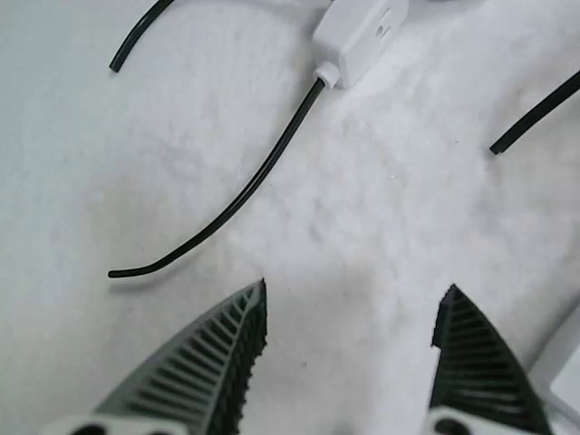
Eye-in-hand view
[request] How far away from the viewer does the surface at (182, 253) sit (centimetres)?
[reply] 16.4 centimetres, roughly.
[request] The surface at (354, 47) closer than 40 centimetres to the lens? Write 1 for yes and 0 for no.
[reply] 1
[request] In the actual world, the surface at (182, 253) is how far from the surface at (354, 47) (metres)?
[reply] Just about 0.103 metres.
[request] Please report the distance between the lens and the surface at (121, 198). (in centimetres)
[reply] The surface at (121, 198) sits about 18.2 centimetres away.
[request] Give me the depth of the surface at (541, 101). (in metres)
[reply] I'd say 0.141 metres.
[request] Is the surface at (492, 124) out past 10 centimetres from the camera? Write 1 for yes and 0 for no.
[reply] 1
